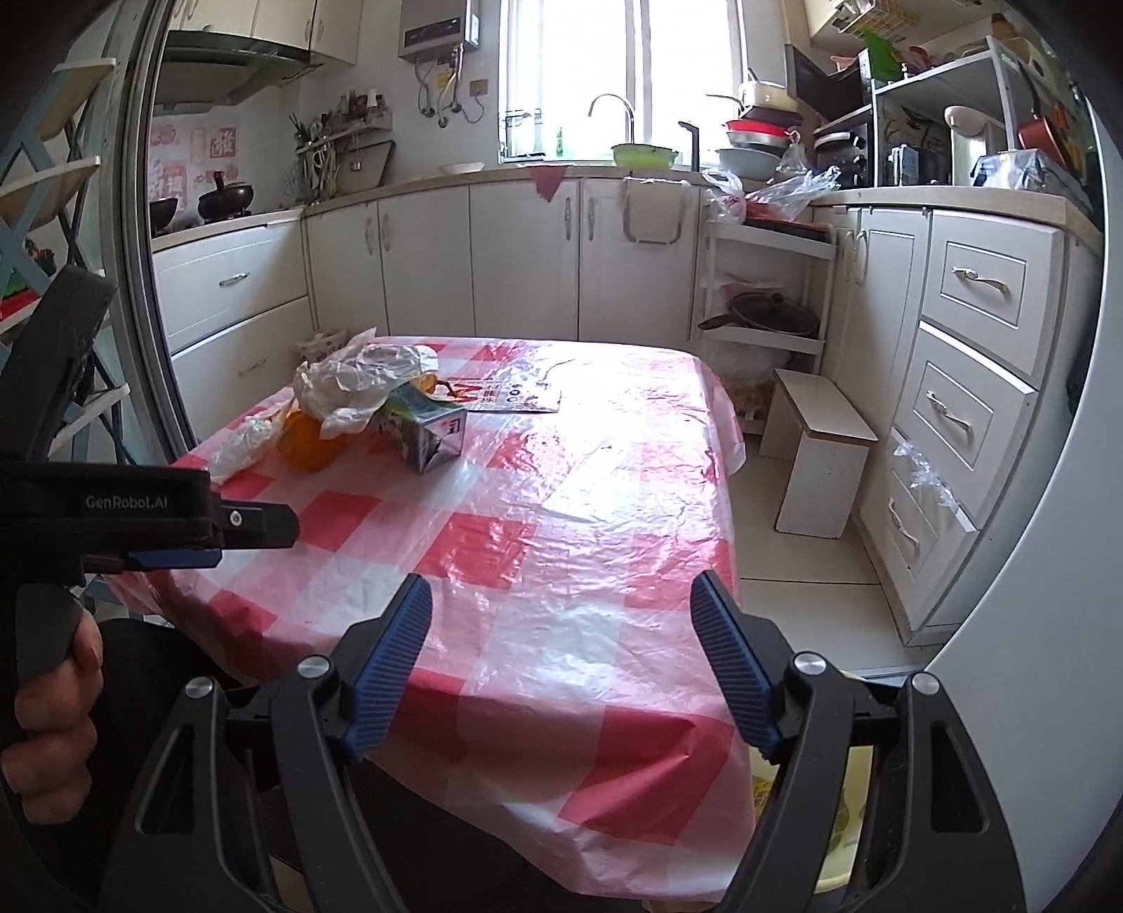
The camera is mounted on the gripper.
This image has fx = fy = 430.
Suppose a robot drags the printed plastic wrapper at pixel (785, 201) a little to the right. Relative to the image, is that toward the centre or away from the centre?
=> away from the centre
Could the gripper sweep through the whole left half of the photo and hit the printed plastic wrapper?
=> no
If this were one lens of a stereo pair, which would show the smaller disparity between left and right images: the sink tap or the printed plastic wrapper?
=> the sink tap
